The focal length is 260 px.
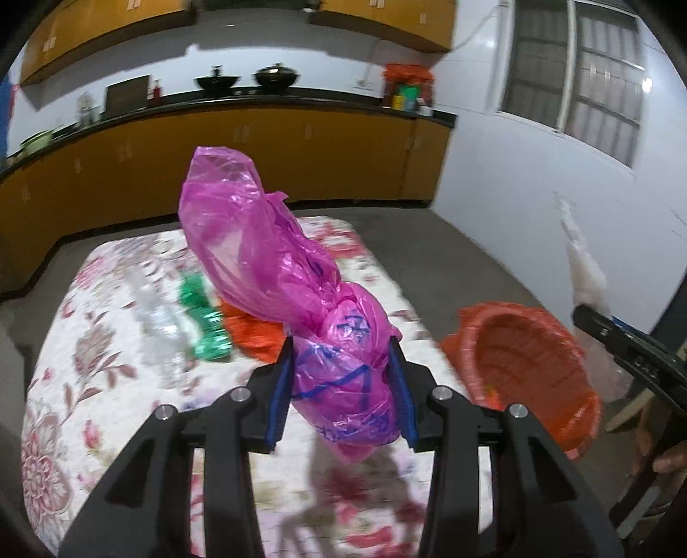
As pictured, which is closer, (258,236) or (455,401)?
(455,401)

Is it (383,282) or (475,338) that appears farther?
(383,282)

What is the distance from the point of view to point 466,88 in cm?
144.7

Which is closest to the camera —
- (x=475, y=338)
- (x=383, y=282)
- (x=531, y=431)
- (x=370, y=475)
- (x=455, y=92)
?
(x=531, y=431)

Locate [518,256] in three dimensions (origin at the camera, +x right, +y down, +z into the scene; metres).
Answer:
(1.123, -0.150, 1.405)

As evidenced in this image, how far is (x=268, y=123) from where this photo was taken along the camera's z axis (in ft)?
4.29

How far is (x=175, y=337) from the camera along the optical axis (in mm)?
256

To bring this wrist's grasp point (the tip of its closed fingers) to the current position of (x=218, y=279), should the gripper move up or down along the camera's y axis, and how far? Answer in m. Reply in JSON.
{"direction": "up", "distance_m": 0.035}

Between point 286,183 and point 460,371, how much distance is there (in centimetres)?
157.9

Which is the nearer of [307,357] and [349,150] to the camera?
[307,357]

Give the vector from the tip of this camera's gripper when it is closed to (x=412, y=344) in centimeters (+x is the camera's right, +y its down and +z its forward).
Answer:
(8.4, 4.2, 16.6)

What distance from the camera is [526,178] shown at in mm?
1238

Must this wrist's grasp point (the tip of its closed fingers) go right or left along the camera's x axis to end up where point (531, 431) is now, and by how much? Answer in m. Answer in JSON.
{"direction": "right", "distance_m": 0.055}

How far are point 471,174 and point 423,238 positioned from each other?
0.64 metres

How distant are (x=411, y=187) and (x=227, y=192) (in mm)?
2057

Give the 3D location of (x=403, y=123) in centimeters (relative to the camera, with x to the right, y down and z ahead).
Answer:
(42.9, -109.0, 157.2)

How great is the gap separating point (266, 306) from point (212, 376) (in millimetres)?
190

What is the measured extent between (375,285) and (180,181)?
1.51 metres

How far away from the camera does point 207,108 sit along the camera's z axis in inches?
43.63

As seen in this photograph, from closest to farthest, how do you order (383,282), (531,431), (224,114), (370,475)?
(531,431) → (370,475) → (383,282) → (224,114)

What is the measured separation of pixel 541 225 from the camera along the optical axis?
3.953 feet

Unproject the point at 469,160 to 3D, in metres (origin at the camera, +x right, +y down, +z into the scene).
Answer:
(0.937, -0.883, 1.637)

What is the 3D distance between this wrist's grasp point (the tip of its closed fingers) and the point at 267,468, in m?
0.14

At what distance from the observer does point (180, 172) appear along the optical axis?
1.27 m

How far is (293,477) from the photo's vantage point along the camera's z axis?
16.8cm

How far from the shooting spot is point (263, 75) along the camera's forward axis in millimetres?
1246

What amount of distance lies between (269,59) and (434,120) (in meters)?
1.34
